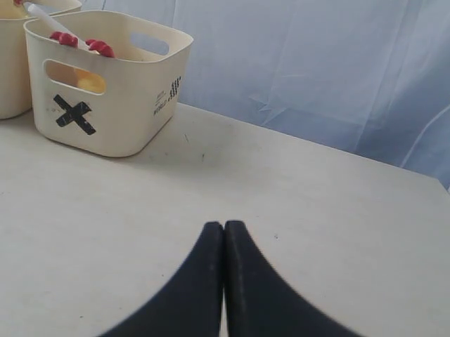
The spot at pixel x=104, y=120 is 6.1 centimeters above the tabletop.
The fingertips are 19.0 centimeters off the tabletop.
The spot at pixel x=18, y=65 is 8.8 centimeters above the tabletop.
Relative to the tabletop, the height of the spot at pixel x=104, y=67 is 13.3 centimeters.
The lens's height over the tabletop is 27.5 centimeters.
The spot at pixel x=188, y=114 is 0.0 centimeters above the tabletop.
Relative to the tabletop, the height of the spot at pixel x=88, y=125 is 4.7 centimeters.
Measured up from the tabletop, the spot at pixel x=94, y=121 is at 5.4 centimeters.
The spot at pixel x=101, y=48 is 15.7 centimeters above the tabletop.
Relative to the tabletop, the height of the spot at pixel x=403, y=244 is 0.0 centimeters.
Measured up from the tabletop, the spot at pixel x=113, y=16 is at 13.8 centimeters.
